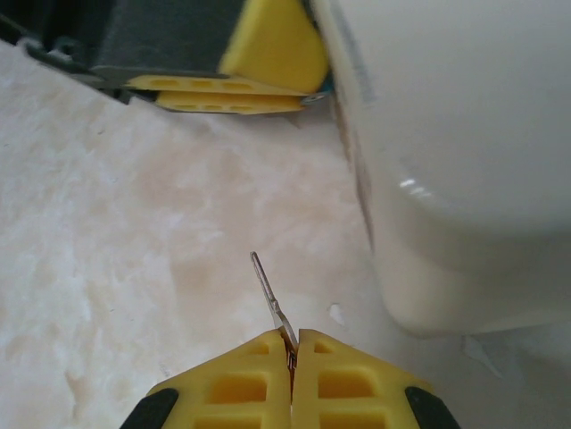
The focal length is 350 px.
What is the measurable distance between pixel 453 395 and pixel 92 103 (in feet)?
1.07

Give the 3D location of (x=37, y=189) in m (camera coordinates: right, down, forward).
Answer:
(-0.191, -0.022, 0.267)

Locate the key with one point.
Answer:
(268, 289)

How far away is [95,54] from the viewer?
99 mm

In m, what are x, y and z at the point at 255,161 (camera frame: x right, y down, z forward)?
(-0.017, -0.032, 0.200)

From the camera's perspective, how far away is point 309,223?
0.557 feet

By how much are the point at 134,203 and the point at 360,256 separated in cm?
14.7

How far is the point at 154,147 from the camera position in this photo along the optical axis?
0.784 feet

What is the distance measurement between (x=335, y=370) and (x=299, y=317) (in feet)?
0.27

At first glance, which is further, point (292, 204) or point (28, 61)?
point (28, 61)

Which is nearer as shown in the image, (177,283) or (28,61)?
(177,283)

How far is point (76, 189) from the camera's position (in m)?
0.25

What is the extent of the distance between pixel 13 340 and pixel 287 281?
173 millimetres

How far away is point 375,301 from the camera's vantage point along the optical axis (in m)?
0.14

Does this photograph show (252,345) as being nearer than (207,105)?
Yes

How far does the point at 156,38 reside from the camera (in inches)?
3.76

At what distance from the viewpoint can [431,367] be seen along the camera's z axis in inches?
4.95

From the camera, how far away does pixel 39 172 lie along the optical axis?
277mm
